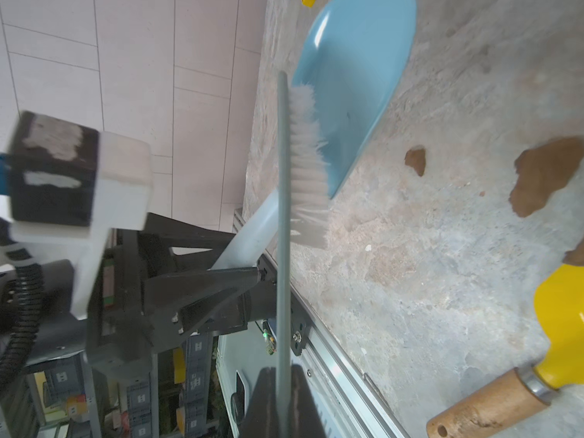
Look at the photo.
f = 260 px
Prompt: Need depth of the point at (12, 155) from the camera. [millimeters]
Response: 87 mm

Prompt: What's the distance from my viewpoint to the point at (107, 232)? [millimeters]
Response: 116 mm

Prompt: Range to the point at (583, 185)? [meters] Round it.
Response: 0.16 m

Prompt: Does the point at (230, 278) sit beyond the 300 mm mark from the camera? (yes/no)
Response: no

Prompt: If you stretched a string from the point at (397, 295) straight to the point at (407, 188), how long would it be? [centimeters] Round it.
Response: 10 cm

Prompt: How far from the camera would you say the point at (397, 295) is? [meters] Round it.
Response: 0.26 m

